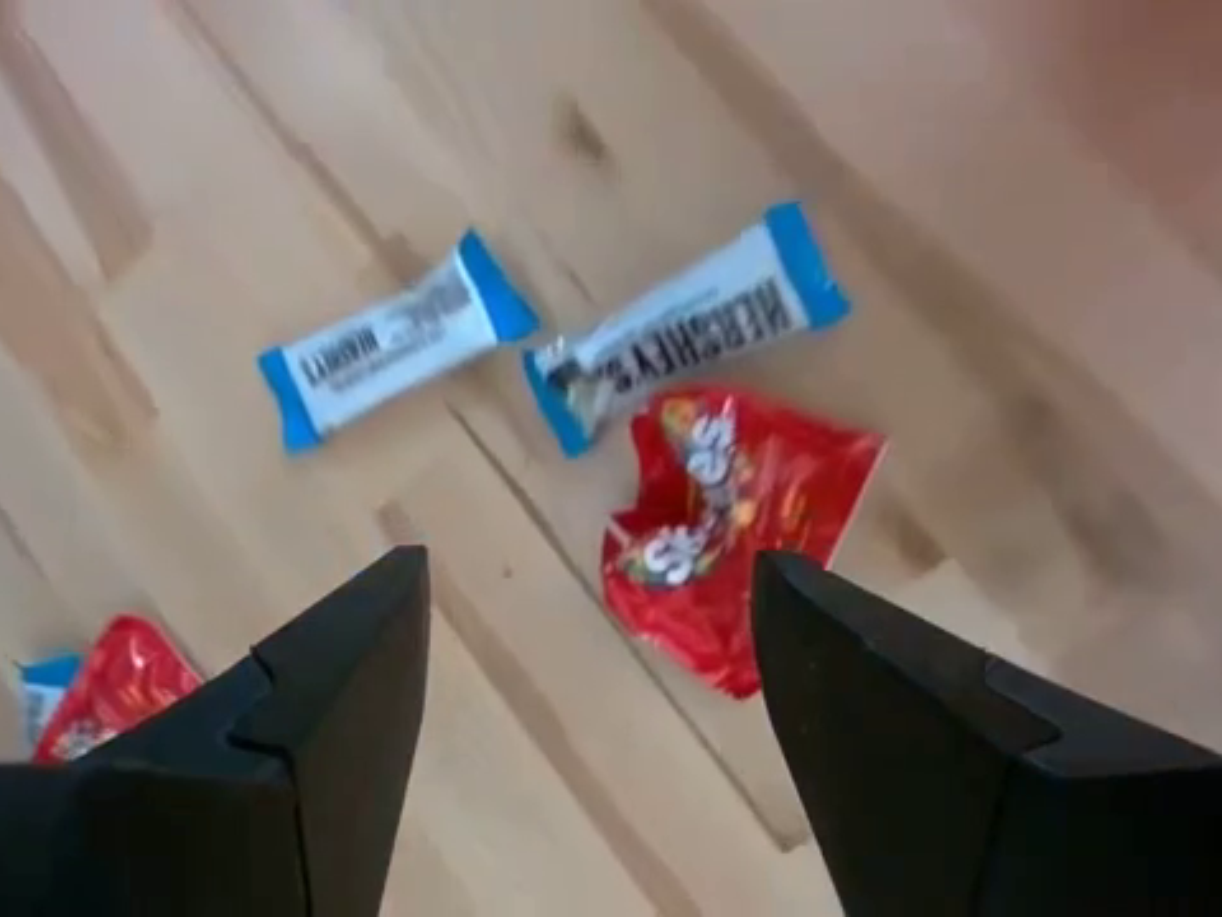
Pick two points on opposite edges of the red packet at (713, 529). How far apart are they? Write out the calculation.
Physical size ≈ 7.5 cm
Edge pixels: (657, 648), (774, 401)
Apparent size = √((774 − 657)² + (648 − 401)²) = 273 px
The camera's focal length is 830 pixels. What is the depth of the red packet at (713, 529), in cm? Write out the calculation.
Distance from the camera = focal length × physical size ÷ apparent size = 830 × 7.5 ÷ 273 = 22.8 cm
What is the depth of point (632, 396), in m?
0.23
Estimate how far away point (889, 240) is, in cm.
21.7
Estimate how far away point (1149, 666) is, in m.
0.20
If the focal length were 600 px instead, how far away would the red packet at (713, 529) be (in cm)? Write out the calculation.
Distance from the camera = focal length × physical size ÷ apparent size = 600 × 7.5 ÷ 273 = 16.5 cm
